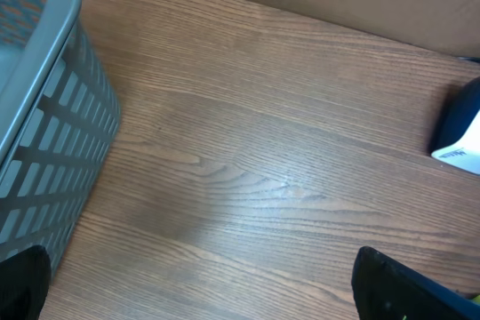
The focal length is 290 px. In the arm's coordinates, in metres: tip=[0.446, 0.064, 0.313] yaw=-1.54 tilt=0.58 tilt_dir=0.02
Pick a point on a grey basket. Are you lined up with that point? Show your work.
Grey basket: pixel (16, 110)
Going straight down, the gripper lands at: (195, 211)
Gap right in the picture ≈ -0.095 m
Gap up in the picture ≈ 0.066 m
Picture right, in the arm's axes = (cos(yaw), sin(yaw)) = (cos(-1.54), sin(-1.54)) = (0.031, -1.000)
Picture up, in the arm's axes = (-sin(yaw), cos(yaw)) = (1.000, 0.031)
Move = gap right × picture right + gap up × picture up = -0.095 × (0.031, -1.000) + 0.066 × (1.000, 0.031) = (0.063, 0.097) m
New position = tip + move = (0.446, 0.064) + (0.063, 0.097) = (0.509, 0.161) m
Distance to move = √(0.063² + 0.097²) = 0.116 m
Lined up (within 0.02 m)? 0.116 ≥ 0.02, so no
